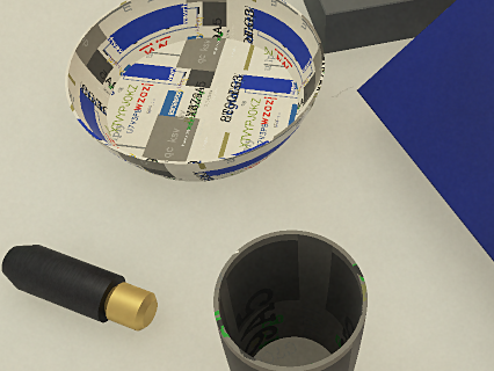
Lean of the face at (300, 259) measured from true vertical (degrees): 1
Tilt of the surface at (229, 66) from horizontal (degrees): 0
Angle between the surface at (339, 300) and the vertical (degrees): 2
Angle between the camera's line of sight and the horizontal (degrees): 54
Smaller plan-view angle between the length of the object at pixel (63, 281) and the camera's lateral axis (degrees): 24
